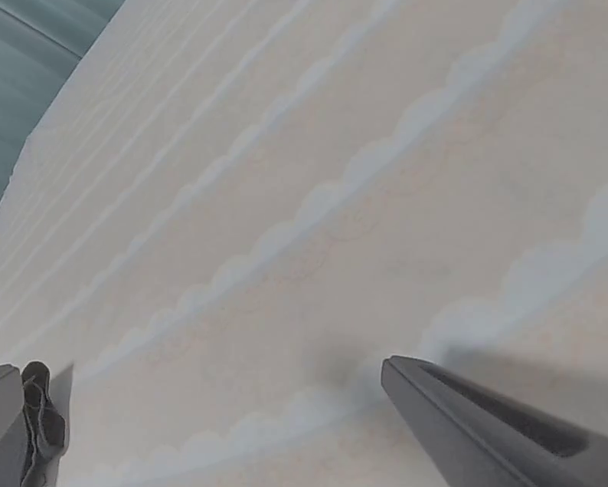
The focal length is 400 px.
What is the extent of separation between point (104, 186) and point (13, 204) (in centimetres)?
66.9

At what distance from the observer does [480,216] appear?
0.13 meters

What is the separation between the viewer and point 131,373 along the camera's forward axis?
0.697 feet

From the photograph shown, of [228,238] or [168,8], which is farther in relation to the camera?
[168,8]

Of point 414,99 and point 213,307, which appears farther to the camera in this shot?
point 213,307

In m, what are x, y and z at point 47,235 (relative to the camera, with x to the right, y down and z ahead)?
(-0.337, -0.001, 0.457)

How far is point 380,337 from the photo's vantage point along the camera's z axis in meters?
0.14

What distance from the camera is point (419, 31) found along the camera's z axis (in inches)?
6.71

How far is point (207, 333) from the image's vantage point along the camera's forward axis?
0.617ft

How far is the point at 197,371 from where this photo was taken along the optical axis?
0.18m

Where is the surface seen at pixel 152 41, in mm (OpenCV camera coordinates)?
(-211, -293, 498)

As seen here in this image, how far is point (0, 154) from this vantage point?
64.26 inches

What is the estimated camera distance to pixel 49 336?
31.8 centimetres

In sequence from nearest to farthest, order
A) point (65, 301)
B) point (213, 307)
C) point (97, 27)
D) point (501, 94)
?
point (501, 94), point (213, 307), point (65, 301), point (97, 27)

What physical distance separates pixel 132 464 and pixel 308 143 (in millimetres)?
185

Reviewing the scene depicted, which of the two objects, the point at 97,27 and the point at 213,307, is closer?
the point at 213,307

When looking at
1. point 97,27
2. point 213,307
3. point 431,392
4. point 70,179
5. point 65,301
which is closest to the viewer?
point 431,392

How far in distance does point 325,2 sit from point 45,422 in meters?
0.34

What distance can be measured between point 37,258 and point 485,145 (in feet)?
1.70

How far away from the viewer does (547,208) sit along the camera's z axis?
0.377 feet

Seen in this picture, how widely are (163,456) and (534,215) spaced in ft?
0.58

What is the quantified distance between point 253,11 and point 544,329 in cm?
30.5

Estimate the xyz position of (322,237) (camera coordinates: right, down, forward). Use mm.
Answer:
(8, -2, 167)
